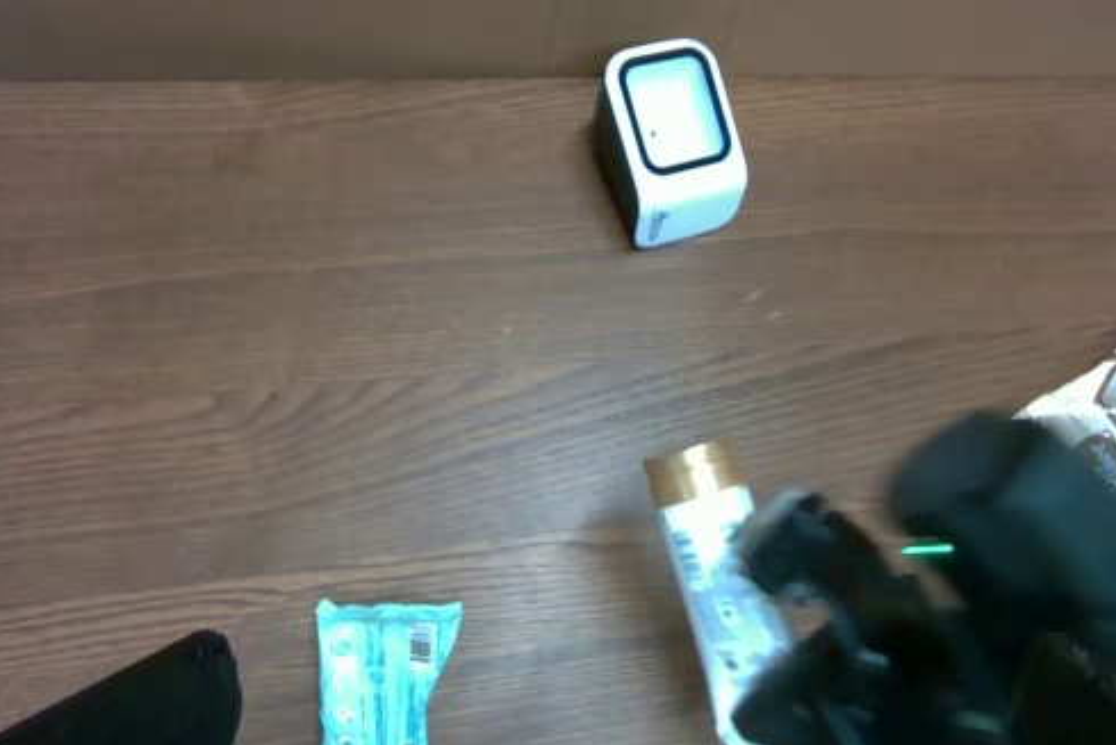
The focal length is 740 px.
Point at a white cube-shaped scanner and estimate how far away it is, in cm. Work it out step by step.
Pixel: (668, 146)
Edges: (639, 46), (693, 236)
Span in the image = √((693 - 639)² + (236 - 46)²) = 198 px
True span ≈ 14.1 cm
Distance from the camera = focal length · true span / span in the image = 740 · 14.1 / 198 = 52.7 cm
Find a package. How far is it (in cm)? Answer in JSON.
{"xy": [386, 645], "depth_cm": 43.9}
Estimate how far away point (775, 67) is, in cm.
64.9
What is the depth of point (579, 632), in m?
0.48
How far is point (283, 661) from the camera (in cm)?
44.9
